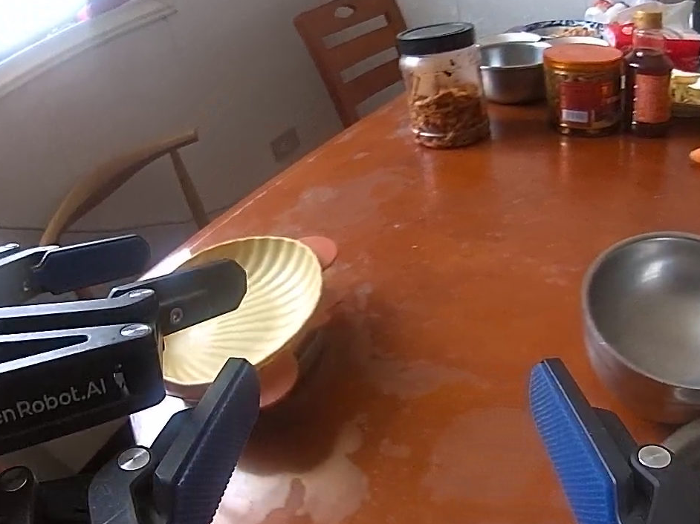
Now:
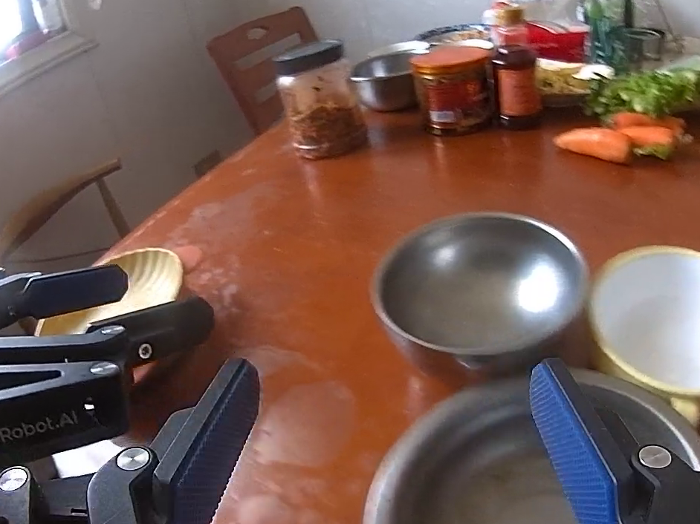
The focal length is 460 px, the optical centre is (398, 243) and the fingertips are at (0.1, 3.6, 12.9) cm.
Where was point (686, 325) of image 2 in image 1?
out of view
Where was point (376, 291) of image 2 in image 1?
[586, 307]
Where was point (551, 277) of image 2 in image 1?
out of view
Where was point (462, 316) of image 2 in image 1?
[670, 343]
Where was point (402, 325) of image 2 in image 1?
[618, 349]
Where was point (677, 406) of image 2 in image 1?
out of view
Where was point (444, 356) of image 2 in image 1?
[659, 387]
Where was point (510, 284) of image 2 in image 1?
out of view
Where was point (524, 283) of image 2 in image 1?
out of view
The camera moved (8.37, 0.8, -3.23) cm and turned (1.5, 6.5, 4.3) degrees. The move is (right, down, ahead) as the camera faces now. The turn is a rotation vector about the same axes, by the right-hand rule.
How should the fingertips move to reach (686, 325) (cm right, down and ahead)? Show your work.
Match in image 1: out of view, so can't triangulate
Estimated depth ≈ 24.9 cm
Right of the camera ≈ 18.4 cm
Down from the camera ≈ 5.2 cm
Offset = (right, down, depth) - fingertips = (18.4, 5.2, 24.9) - (0.1, 3.6, 12.9) = (18.3, 1.6, 12.0) cm
Between the fingers? no
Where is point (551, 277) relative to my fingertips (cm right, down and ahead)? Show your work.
Match in image 1: out of view, so can't triangulate
Estimated depth ≈ 25.9 cm
Right of the camera ≈ 8.9 cm
Down from the camera ≈ 2.0 cm
Offset = (right, down, depth) - fingertips = (8.9, 2.0, 25.9) - (0.1, 3.6, 12.9) = (8.8, -1.6, 13.0) cm
Between the fingers? no
